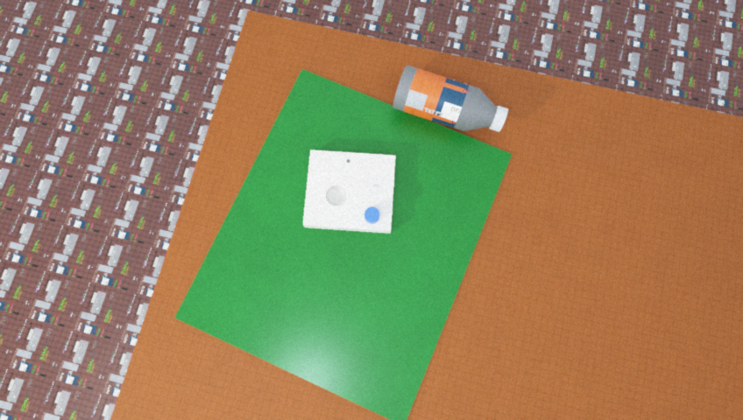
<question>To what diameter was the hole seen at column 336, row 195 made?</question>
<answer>1.0in</answer>
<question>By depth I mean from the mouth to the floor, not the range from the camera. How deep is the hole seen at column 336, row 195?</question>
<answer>0.4in</answer>
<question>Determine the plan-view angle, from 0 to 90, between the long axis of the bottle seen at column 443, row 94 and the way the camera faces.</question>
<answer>68°</answer>
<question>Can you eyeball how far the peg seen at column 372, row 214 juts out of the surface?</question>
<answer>0.6in</answer>
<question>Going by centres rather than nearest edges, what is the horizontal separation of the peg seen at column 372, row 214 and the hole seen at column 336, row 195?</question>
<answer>2.0in</answer>
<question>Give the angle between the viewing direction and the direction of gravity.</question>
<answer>11°</answer>
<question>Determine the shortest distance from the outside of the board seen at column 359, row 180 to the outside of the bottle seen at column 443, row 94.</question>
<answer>2.3in</answer>
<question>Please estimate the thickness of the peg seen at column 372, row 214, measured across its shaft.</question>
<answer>0.7in</answer>
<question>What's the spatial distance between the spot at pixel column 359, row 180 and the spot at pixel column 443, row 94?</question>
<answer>5.8in</answer>
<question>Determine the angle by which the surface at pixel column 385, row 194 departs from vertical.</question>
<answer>90°</answer>
